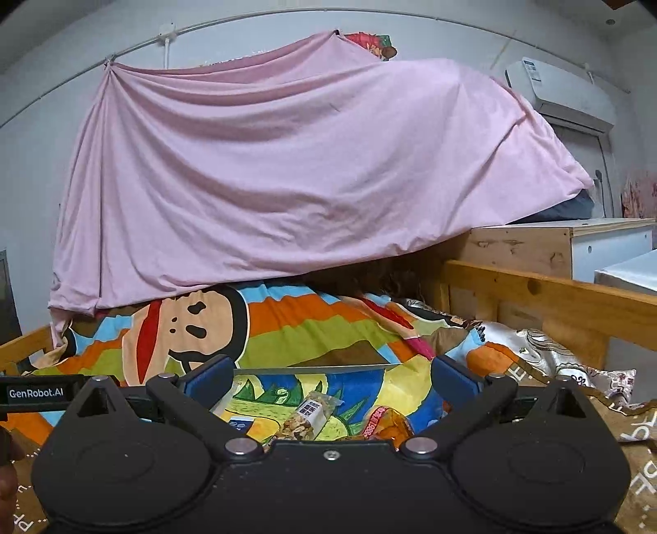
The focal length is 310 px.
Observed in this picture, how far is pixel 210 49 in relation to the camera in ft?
2.98

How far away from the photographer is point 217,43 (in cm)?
90.7

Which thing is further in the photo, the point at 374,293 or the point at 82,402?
the point at 374,293

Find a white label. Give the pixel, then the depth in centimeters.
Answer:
(309, 417), 39.5 centimeters

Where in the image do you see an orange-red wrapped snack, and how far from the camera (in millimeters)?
(386, 423), 366 millimeters

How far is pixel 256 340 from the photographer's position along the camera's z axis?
579 mm

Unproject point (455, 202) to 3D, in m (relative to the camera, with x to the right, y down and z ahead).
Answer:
(0.262, -0.171, 0.601)

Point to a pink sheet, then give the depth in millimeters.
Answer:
[288, 173], 669 millimeters

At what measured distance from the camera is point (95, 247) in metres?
0.74

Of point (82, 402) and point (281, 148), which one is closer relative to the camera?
point (82, 402)

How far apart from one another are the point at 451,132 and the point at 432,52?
80.8 centimetres

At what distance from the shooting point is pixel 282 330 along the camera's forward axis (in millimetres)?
582

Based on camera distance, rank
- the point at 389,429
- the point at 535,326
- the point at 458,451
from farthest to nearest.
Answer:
the point at 535,326, the point at 389,429, the point at 458,451

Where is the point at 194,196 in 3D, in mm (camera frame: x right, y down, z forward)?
(-368, -233, 740)

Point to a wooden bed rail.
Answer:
(554, 300)

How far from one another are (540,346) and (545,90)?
131.4cm

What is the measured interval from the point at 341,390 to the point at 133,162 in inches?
36.25

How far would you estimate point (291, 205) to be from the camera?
0.67 metres

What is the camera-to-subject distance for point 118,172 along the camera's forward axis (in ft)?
2.57

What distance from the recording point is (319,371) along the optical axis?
0.50 meters

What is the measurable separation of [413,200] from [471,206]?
129 millimetres
